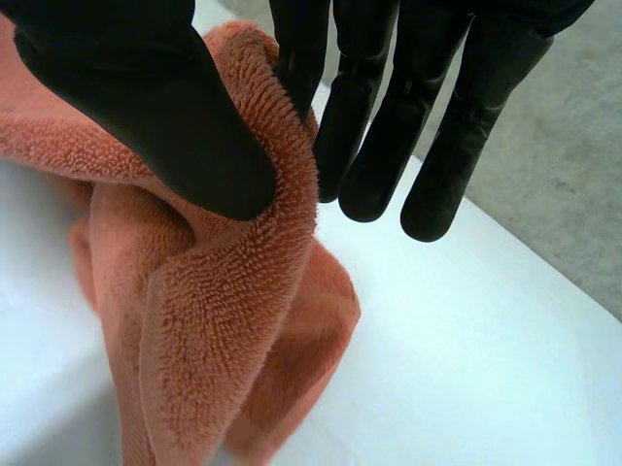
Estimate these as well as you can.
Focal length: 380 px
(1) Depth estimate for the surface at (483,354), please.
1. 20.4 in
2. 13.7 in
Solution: 2.
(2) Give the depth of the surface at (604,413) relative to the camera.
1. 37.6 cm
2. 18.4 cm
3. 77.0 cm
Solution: 1.
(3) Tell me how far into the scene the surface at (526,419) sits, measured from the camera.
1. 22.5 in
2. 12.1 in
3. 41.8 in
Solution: 2.
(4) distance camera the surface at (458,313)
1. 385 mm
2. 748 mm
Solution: 1.
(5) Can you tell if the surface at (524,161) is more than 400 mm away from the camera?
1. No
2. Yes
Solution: 2.
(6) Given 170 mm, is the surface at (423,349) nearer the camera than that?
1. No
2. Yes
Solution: 1.
